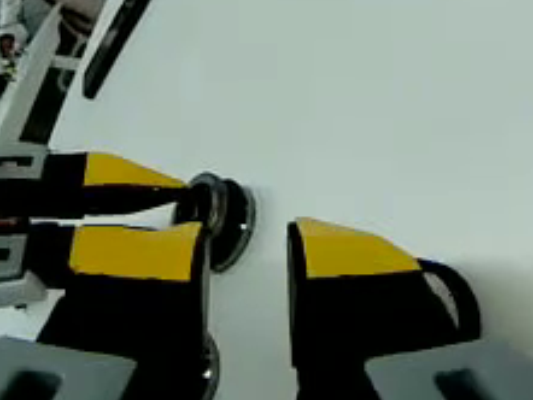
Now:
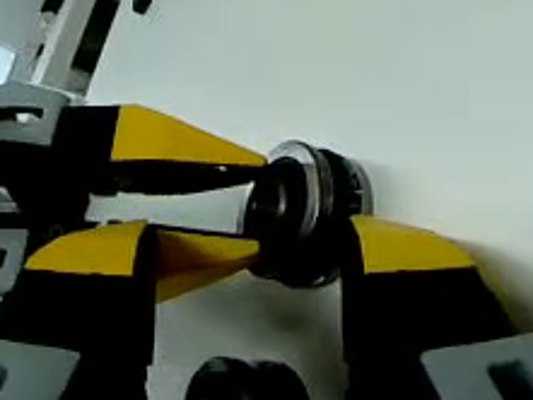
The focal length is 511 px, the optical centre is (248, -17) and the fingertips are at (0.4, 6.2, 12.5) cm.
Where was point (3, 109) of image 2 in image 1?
[0, 158]
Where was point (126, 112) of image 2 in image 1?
[92, 156]
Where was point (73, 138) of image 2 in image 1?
[54, 176]
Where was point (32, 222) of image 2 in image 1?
[29, 230]
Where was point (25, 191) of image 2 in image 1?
[23, 215]
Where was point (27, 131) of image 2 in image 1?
[22, 171]
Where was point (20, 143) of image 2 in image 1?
[17, 179]
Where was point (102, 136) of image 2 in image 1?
[76, 173]
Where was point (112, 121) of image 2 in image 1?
[83, 163]
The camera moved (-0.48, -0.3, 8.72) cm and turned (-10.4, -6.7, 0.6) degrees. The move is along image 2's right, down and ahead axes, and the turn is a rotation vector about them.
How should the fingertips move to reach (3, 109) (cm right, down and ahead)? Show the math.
In image 1: (0, 158)
Lens distortion: too large to triangulate
Depth by eye ≈ 16.2 cm
Right of the camera ≈ -8.6 cm
Down from the camera ≈ 4.4 cm
Offset = (right, down, depth) − fingertips = (-8.6, 4.4, 16.2) − (0.4, 6.2, 12.5) = (-9.0, -1.8, 3.7) cm
If I closed now, would that point be between the fingertips? no
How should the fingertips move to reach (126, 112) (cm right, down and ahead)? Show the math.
In image 1: (92, 156)
Lens distortion: too large to triangulate
Depth by eye ≈ 15.5 cm
Right of the camera ≈ -3.9 cm
Down from the camera ≈ 4.1 cm
Offset = (right, down, depth) − fingertips = (-3.9, 4.1, 15.5) − (0.4, 6.2, 12.5) = (-4.3, -2.1, 3.0) cm
If I closed now, would that point be between the fingertips? no
